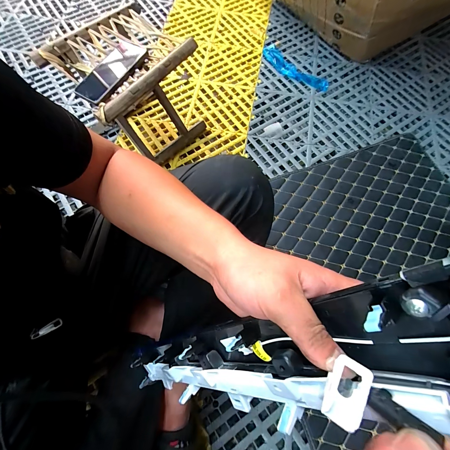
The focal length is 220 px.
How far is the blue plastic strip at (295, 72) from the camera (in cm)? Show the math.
Endpoints: (263, 50), (326, 91)
Real span ≈ 27.2 cm
Span in the image = sqrt((326 - 263)^2 + (91 - 50)^2) = 75 px
Distance = focal length * real span / span in the image = 220 * 27.2 / 75 = 79.8 cm
